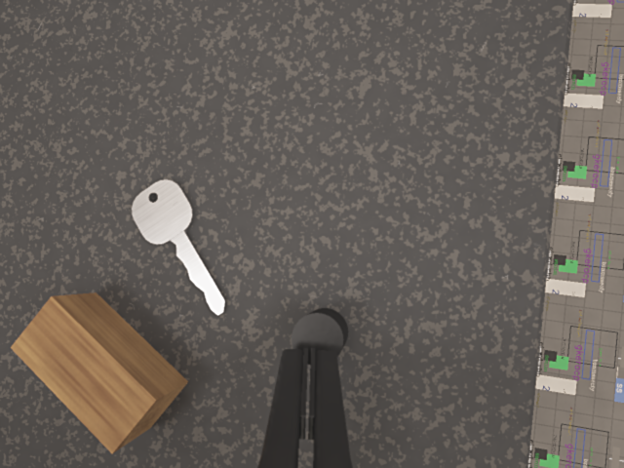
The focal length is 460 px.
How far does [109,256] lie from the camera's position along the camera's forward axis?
0.589ft

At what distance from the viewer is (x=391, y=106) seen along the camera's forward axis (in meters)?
0.166

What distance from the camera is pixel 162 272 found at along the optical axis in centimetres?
17.6

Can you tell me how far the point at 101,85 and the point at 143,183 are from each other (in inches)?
1.79

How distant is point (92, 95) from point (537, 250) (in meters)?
0.180

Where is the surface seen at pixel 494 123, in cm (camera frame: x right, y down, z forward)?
(6.4, -3.9, 16.0)

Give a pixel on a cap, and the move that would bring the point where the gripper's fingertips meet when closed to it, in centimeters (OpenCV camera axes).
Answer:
(321, 331), offset (0.4, -0.7, 0.3)

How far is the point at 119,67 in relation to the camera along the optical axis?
185mm

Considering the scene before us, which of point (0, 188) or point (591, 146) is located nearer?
point (0, 188)

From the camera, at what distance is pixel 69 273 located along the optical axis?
7.16 inches

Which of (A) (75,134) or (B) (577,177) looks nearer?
(A) (75,134)

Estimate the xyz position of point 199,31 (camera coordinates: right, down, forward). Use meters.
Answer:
(-0.044, -0.080, 0.181)

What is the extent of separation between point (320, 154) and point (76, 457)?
14.8 cm

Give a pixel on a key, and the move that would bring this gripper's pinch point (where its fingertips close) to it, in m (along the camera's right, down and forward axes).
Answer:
(174, 227), offset (-0.051, -0.041, 0.031)

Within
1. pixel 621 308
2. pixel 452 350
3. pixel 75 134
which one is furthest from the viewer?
pixel 621 308

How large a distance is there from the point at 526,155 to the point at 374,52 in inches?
2.58

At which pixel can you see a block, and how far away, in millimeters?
[98,367], 151 millimeters

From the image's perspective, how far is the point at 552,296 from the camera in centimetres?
90.5

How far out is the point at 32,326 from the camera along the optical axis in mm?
156

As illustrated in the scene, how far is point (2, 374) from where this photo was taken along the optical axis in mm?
183
